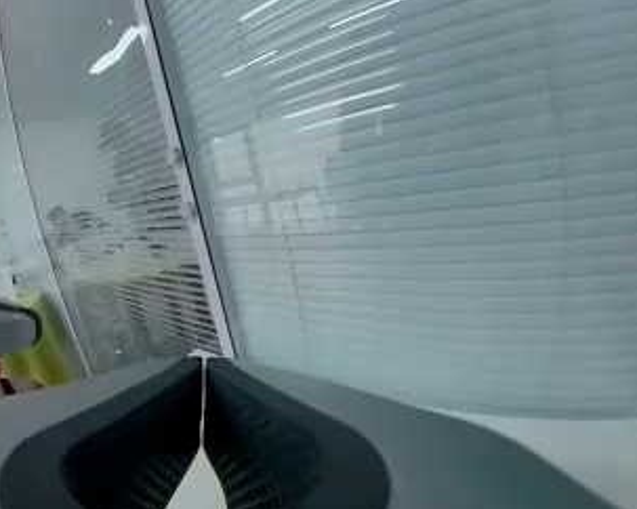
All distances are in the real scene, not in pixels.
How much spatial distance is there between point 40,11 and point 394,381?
1.401 metres

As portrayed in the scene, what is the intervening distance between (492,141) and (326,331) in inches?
14.57

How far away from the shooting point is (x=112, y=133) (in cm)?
61.8

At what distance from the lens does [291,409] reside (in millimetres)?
76

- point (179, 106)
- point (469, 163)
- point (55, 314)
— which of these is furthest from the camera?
point (55, 314)

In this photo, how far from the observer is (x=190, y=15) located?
42.8 cm

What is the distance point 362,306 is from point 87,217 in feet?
2.856

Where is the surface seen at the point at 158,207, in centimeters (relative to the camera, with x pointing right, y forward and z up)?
(-34.8, 63.1, 10.1)

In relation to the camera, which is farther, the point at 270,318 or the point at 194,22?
the point at 270,318

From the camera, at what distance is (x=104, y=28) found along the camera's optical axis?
50.6cm

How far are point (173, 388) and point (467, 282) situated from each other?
40.9cm

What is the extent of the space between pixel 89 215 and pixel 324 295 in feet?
2.585

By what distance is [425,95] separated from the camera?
0.360 metres

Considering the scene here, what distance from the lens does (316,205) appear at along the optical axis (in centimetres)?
47.7

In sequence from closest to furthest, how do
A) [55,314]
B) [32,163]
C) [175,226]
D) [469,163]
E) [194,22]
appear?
[469,163] < [194,22] < [175,226] < [32,163] < [55,314]

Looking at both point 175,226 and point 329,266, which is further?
point 175,226

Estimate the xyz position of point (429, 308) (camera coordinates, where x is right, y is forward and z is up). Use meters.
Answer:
(0.154, 0.456, -0.074)

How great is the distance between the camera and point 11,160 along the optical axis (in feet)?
3.457

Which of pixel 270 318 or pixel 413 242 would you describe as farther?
pixel 270 318

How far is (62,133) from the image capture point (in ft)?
2.400

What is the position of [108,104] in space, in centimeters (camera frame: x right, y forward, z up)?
(-48.8, 58.8, 36.3)

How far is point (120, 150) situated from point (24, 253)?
5.009ft

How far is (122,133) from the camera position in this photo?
603mm
